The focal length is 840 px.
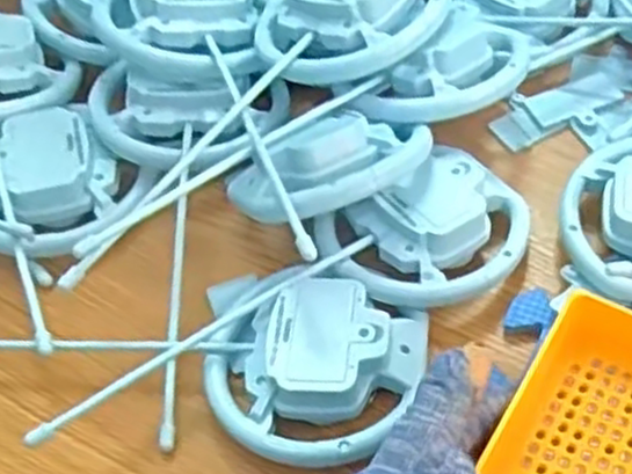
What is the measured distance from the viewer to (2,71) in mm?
520

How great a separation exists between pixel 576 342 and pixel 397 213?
104mm

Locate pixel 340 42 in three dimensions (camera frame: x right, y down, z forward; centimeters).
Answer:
(1.4, -9.8, 44.4)

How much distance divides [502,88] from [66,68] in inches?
10.51

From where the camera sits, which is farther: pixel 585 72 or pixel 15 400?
pixel 585 72

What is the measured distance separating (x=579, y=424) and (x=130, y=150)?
11.24 inches

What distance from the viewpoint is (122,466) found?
38.5cm

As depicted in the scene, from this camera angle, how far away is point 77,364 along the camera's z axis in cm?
41.6

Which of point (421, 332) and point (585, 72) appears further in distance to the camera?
point (585, 72)

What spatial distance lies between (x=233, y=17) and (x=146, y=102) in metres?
0.07

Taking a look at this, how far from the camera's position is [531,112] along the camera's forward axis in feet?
1.58

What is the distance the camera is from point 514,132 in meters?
0.48

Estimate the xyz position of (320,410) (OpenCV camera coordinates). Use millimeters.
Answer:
(2, 76, 368)

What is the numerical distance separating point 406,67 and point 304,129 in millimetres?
65

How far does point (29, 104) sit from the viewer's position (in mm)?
510

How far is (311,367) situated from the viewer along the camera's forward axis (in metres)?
0.36

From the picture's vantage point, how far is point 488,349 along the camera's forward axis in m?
0.39

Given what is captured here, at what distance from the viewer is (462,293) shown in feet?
1.29

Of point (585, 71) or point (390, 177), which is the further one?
point (585, 71)

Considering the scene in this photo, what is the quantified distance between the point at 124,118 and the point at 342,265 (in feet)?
0.51

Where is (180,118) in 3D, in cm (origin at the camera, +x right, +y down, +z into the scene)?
(-7.1, -6.3, 47.9)
